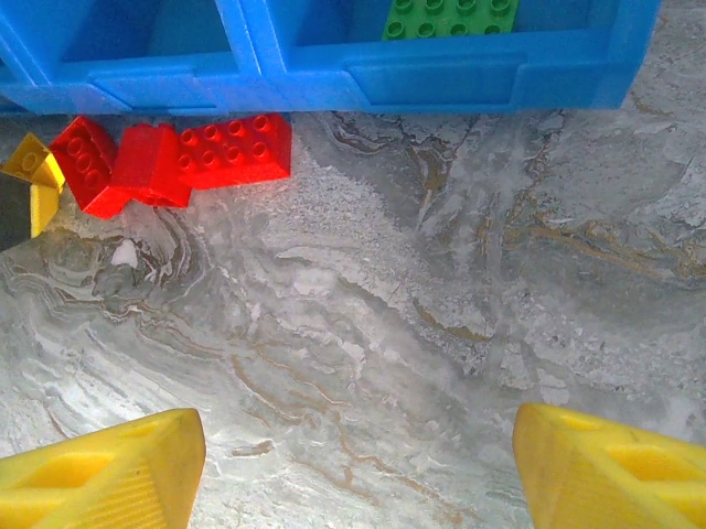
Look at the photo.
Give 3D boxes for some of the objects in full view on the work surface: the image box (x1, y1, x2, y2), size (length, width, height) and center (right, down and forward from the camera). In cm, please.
- red toy brick: [178, 114, 292, 190]; [6.4, 3.1, 2.4]; [-6.7, -6.2, 24.8] cm
- red toy brick: [113, 123, 192, 207]; [4.2, 3.3, 3.2]; [-11.6, -5.7, 25.9] cm

